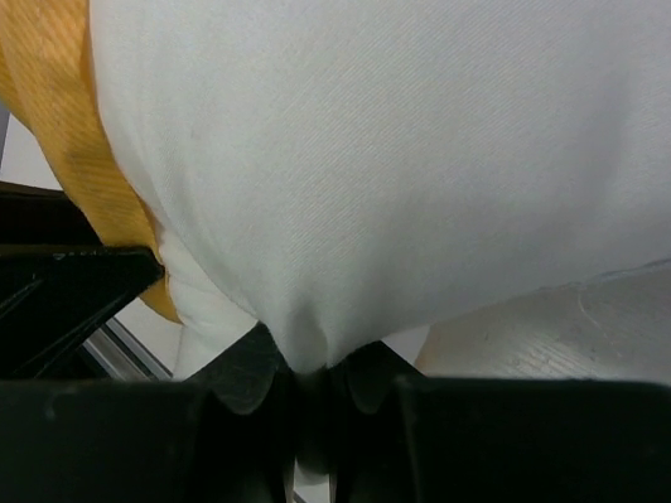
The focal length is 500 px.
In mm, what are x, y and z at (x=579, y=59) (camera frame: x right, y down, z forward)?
(39, -30, 79)

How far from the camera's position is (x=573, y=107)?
8.1 cm

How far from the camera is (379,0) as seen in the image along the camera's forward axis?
73 mm

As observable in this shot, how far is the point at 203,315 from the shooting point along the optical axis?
145 mm

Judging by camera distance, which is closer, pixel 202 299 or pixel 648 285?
pixel 202 299

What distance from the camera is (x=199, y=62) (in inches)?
3.21

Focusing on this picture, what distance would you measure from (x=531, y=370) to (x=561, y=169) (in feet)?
0.536

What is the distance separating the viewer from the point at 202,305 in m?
0.144

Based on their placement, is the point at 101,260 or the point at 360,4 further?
the point at 101,260

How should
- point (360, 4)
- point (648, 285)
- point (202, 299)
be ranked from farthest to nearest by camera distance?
1. point (648, 285)
2. point (202, 299)
3. point (360, 4)

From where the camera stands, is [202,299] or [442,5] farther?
[202,299]

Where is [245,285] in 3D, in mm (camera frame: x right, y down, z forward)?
(-17, 6, 95)

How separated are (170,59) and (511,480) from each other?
8.1 cm

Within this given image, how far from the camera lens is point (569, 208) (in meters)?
0.088

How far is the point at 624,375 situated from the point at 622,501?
204 millimetres

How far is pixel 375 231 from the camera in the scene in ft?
0.273

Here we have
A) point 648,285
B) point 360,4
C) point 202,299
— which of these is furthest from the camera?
point 648,285

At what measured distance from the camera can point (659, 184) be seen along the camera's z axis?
8.6cm

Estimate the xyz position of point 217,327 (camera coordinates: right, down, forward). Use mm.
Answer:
(-34, 22, 144)

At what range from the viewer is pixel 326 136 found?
0.079 meters

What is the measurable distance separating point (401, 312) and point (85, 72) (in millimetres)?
85

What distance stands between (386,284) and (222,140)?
3.8 cm

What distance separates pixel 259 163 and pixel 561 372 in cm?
18.7
